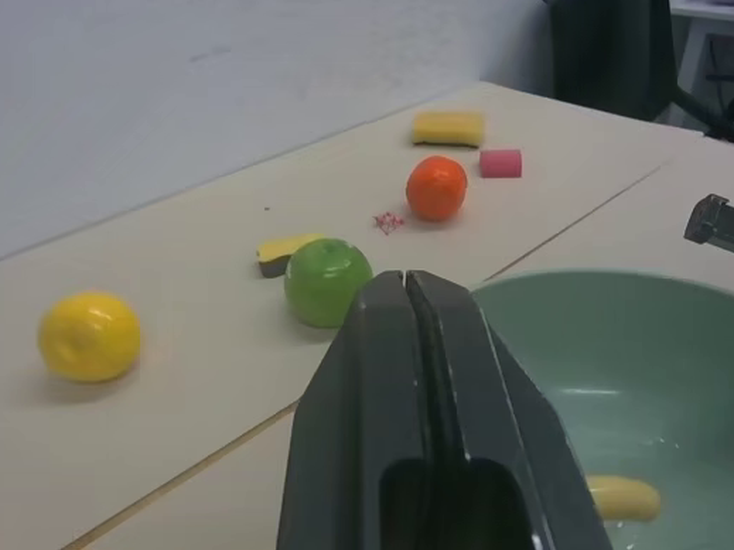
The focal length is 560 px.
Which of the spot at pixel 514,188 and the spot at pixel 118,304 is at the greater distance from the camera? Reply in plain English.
In this photo, of the spot at pixel 514,188 and the spot at pixel 118,304, the more distant one is the spot at pixel 514,188.

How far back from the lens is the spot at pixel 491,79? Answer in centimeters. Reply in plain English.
From the lens, the spot at pixel 491,79 is about 90.8 centimeters away.

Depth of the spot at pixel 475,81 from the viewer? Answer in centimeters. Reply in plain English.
Relative to the camera, the spot at pixel 475,81 sits at a depth of 89.2 centimeters.

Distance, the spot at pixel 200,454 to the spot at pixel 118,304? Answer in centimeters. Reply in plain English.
Going straight from the spot at pixel 200,454 to the spot at pixel 118,304 covers 12.4 centimeters.

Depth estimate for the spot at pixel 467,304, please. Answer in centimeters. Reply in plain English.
The distance from the camera to the spot at pixel 467,304 is 7.7 centimeters.

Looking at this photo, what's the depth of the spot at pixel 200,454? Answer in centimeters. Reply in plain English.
Along the camera's viewing axis, the spot at pixel 200,454 is 34.8 centimeters out.

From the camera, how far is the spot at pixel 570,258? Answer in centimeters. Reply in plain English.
Looking through the camera, the spot at pixel 570,258 is about 51.4 centimeters away.

